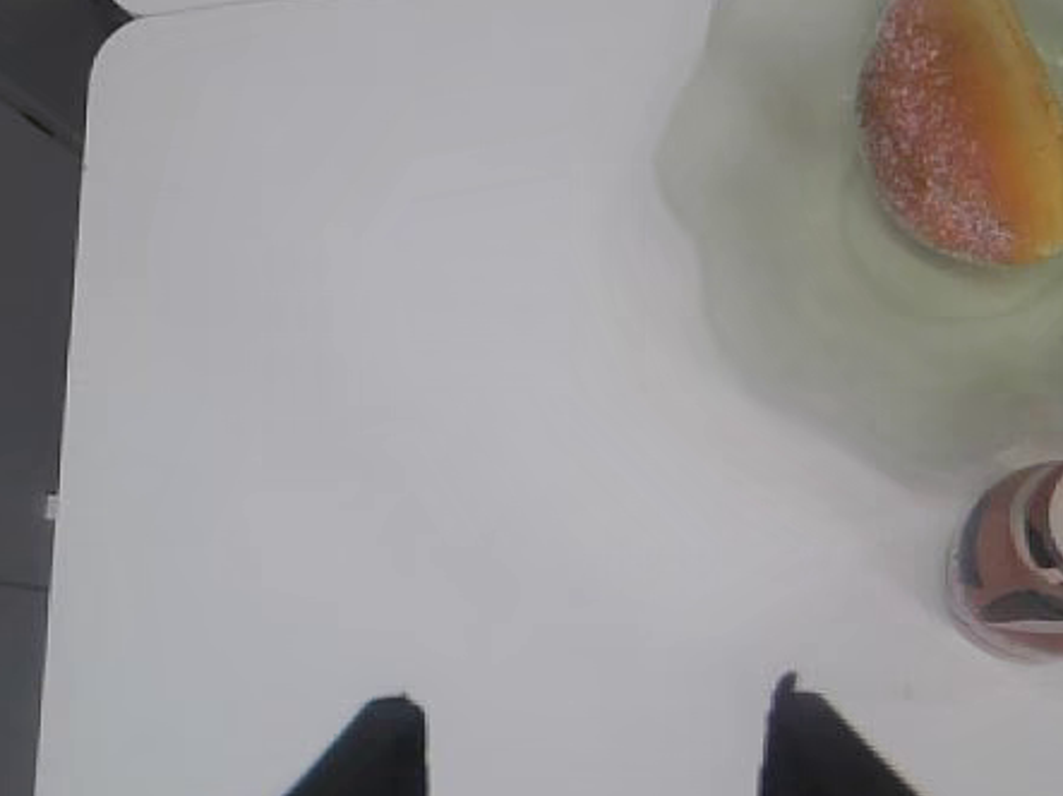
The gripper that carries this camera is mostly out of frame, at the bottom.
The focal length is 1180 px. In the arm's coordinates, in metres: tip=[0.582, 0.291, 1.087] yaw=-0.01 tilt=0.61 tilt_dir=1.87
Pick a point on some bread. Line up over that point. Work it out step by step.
Bread: at (965, 135)
Where the gripper would land: (760, 736)
Offset right in the picture ≈ 0.074 m
Offset up in the picture ≈ 0.198 m
Picture right, in the arm's axes = (cos(yaw), sin(yaw)) = (cos(-0.01), sin(-0.01)) = (1.000, -0.010)
Picture up, in the arm's axes = (-sin(yaw), cos(yaw)) = (0.010, 1.000)
Move = offset right × picture right + offset up × picture up = 0.074 × (1.000, -0.010) + 0.198 × (0.010, 1.000) = (0.076, 0.197) m
New position = tip + move = (0.582, 0.291) + (0.076, 0.197) = (0.658, 0.488) m
Length of the move = √(0.076² + 0.197²) = 0.211 m
Lined up before the move (within 0.02 m)? 0.211 ≥ 0.02, so no
